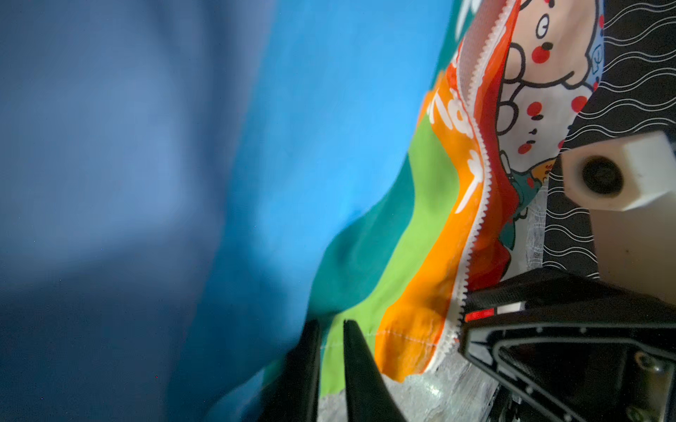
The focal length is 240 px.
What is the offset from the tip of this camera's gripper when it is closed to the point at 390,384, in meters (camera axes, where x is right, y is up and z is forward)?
(0.035, -0.054, 0.048)

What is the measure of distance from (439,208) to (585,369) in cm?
9.9

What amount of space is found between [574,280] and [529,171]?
0.359 feet

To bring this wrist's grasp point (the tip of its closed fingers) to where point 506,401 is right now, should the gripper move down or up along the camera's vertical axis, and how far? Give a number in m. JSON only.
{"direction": "down", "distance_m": 0.210}

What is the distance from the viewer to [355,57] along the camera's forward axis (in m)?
0.05

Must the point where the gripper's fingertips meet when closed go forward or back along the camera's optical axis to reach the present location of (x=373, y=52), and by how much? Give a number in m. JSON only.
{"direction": "back", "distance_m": 0.046}

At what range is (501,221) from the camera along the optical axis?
173mm

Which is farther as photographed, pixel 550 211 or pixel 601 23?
pixel 550 211

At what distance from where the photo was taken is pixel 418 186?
0.303 ft

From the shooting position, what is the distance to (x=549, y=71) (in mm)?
181

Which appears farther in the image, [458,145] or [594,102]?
[594,102]

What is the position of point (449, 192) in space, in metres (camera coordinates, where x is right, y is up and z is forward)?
(0.053, 0.002, 0.107)

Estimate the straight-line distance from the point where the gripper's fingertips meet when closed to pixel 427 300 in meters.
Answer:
0.06

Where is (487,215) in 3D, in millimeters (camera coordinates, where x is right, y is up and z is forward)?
(98, -10, 150)

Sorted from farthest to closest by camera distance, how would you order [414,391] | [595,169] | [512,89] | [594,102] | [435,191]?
[594,102]
[512,89]
[414,391]
[595,169]
[435,191]

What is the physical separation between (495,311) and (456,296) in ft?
0.13

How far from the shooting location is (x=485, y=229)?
0.509 ft

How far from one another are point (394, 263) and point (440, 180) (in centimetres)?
3.9

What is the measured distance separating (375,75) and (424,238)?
73 mm

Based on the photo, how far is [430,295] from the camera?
0.13 meters

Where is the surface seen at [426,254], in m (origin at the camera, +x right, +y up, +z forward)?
(0.044, -0.024, 0.110)

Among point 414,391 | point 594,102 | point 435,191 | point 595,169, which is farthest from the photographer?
point 594,102

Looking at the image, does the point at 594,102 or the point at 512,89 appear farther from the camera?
the point at 594,102

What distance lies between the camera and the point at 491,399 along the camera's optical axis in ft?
1.03

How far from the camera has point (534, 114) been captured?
19.1 centimetres

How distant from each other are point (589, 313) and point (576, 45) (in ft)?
0.61

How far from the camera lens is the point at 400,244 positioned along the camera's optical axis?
95 mm
